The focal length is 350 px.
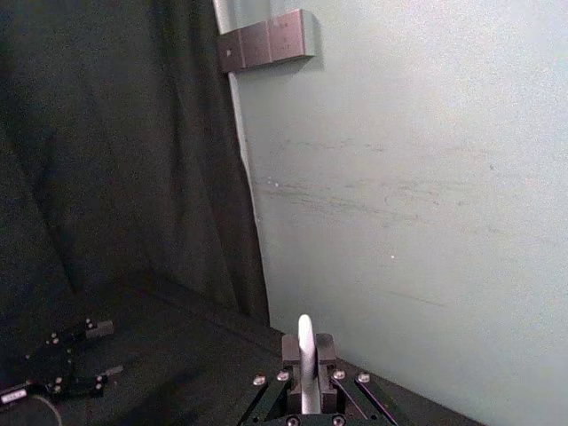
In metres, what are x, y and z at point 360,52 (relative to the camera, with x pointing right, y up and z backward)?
(0.152, 0.316, -0.683)

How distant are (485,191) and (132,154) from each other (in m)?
0.778

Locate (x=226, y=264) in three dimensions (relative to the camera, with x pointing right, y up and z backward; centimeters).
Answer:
(-16.9, -15.1, -104.2)

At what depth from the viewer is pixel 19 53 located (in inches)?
27.09

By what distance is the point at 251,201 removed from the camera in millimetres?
1000

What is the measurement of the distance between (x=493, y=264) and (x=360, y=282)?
300mm

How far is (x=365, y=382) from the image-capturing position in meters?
0.132

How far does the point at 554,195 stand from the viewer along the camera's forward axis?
21.93 inches

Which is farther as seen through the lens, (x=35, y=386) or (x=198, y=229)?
(x=198, y=229)

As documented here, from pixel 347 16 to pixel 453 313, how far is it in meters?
0.640

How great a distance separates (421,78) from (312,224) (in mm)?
423

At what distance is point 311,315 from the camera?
1003 millimetres

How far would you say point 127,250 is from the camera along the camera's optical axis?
92.0 centimetres

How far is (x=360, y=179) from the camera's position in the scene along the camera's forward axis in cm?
77.0

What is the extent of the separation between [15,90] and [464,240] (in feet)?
3.072

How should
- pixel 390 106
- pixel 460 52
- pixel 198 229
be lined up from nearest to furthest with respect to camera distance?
pixel 460 52
pixel 390 106
pixel 198 229

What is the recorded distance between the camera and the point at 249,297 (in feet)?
3.498

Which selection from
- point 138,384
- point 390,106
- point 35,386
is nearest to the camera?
point 35,386

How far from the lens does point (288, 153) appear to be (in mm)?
879

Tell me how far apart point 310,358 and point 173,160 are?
0.843 m

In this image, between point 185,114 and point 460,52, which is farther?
point 185,114

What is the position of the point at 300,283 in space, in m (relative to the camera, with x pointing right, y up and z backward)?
(0.048, -0.199, -0.995)

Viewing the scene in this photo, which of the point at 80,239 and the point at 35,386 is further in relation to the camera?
the point at 80,239
